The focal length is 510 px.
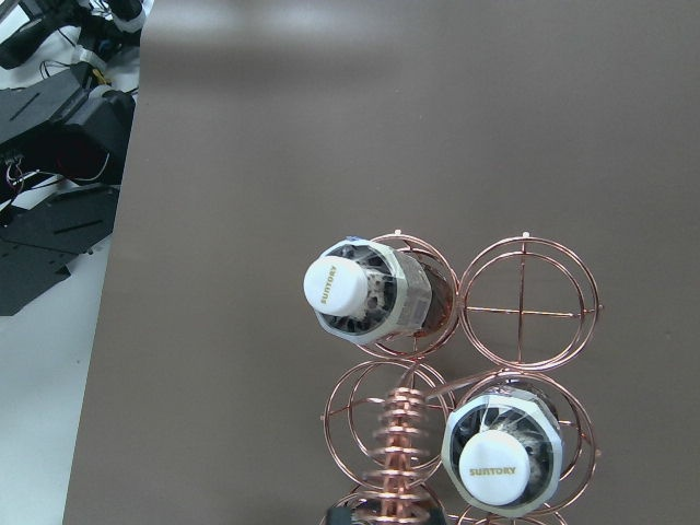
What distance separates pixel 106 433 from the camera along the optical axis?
49.4 cm

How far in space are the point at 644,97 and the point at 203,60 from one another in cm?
42.5

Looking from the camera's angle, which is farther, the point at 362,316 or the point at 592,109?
the point at 592,109

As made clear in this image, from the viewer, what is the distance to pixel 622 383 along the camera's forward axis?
436mm

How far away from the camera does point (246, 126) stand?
507 mm

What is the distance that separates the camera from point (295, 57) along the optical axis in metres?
0.508

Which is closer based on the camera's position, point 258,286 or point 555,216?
point 555,216

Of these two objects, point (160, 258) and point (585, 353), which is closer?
point (585, 353)

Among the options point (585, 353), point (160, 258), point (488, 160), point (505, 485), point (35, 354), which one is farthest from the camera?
point (35, 354)

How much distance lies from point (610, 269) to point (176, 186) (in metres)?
0.417

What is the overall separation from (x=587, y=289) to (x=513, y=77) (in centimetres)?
20.8

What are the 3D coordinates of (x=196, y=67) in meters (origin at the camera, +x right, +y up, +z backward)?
(-0.158, 0.203, -0.521)

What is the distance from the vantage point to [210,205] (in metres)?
0.504

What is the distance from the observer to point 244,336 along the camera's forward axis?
0.486 metres

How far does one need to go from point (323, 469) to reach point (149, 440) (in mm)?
171

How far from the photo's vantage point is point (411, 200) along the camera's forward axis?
47.8 centimetres

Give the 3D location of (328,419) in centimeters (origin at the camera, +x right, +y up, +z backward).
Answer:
(-2.0, -14.1, -46.6)

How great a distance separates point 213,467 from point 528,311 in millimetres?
324

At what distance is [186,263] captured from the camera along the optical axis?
1.643 feet

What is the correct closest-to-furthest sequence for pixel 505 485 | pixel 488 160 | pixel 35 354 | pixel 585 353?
pixel 505 485
pixel 585 353
pixel 488 160
pixel 35 354

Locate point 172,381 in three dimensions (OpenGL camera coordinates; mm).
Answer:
(-172, -112, -490)

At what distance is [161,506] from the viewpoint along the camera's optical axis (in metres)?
0.479

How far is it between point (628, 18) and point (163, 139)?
461mm
